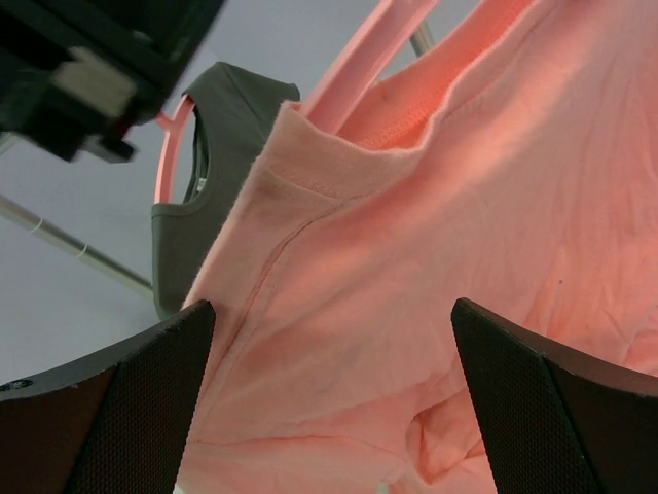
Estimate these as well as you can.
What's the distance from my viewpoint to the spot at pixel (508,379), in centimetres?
approximately 10.5cm
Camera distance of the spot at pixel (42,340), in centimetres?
approximately 65.5cm
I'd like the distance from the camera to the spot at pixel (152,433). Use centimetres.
approximately 10.2cm
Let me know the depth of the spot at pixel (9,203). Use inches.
approximately 17.5in
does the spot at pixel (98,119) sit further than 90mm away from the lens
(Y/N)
N
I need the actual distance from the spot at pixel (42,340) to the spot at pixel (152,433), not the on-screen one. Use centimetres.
approximately 71.1cm
